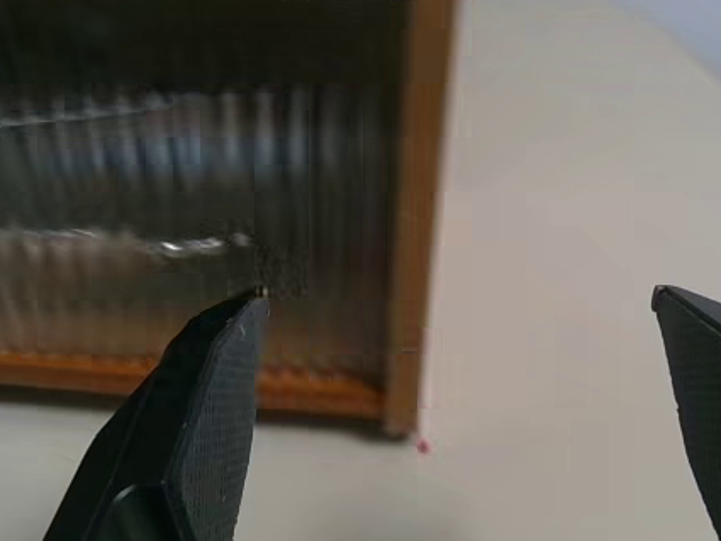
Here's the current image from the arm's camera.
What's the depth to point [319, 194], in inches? 7.3
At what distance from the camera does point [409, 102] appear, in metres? 0.165
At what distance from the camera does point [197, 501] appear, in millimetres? 75
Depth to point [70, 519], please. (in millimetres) 66
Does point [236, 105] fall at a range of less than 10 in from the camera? yes
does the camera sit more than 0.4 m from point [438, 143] no
